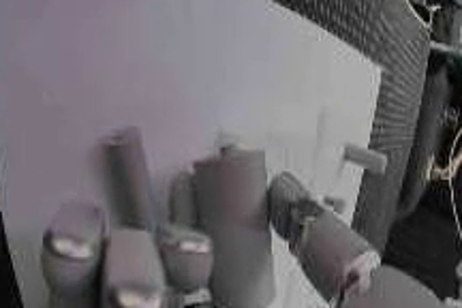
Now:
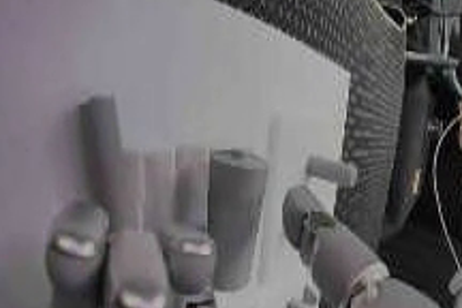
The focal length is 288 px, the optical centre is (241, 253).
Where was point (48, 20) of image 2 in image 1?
[152, 12]
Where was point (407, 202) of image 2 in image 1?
[419, 187]
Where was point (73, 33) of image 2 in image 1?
[172, 25]
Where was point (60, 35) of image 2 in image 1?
[162, 26]
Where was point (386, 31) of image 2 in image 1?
[413, 27]
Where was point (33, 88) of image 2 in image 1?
[139, 69]
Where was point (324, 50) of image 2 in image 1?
[357, 45]
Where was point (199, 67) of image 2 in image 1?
[263, 61]
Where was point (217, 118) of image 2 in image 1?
[273, 105]
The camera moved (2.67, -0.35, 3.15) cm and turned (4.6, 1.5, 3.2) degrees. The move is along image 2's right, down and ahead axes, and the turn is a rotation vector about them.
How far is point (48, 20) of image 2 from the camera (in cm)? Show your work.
In image 1: (152, 12)
Lens distortion: too large to triangulate
Depth by eye ≈ 8.0 cm
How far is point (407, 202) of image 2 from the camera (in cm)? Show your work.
In image 1: (419, 187)
Lens distortion: too large to triangulate
Depth by eye ≈ 133.1 cm
